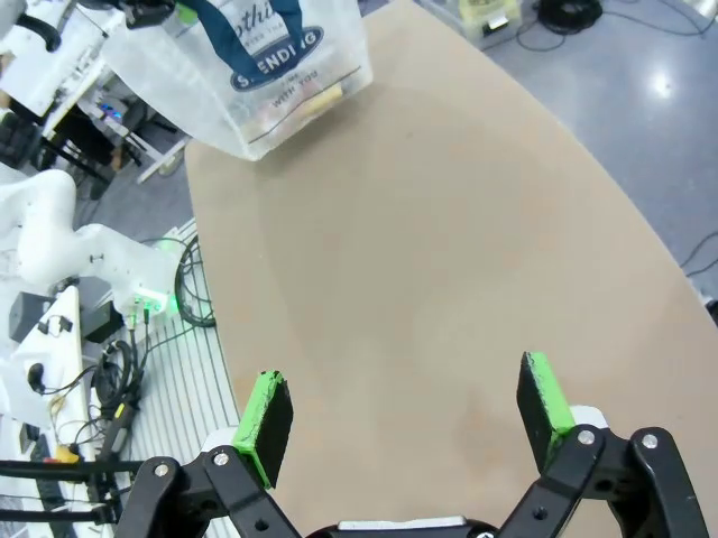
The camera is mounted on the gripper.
Which one is closer to the lens, pixel column 395, row 379 or pixel column 67, row 291, in this image?
[1] pixel column 395, row 379
[2] pixel column 67, row 291

[1]

distance camera pixel column 38, row 332
[1] 423.9 centimeters
[2] 129.8 centimeters
[3] 234.6 centimeters
[4] 71.8 centimeters

[4]

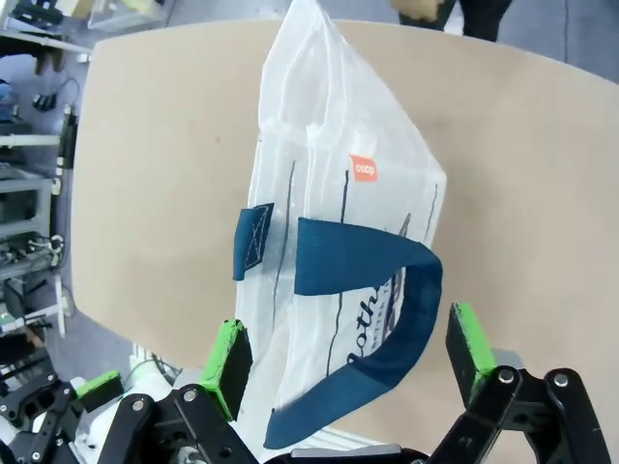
Which one is closer to the lens, pixel column 54, row 387 or pixel column 149, row 51, in this image?
[1] pixel column 54, row 387
[2] pixel column 149, row 51

[1]

distance camera pixel column 64, row 339
[1] 352.3 centimeters
[2] 175.3 centimeters

[2]

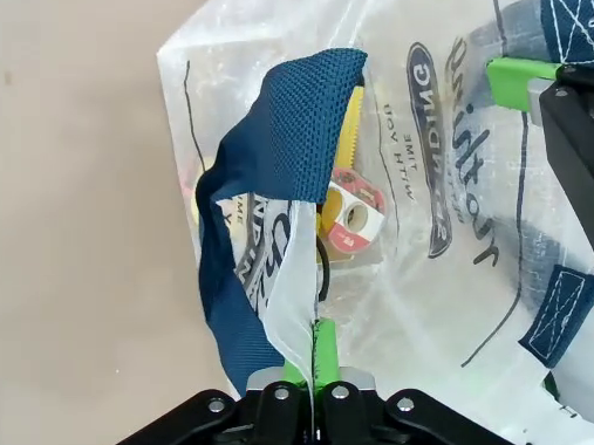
Which one is closer to the lens, the navy handle at column 287, row 139 or pixel column 192, row 189, in this image?
[1] pixel column 192, row 189
[2] the navy handle at column 287, row 139

[2]

distance camera pixel column 550, row 68
[1] 33.8 centimeters
[2] 21.7 centimeters
[3] 13.9 centimeters

[3]

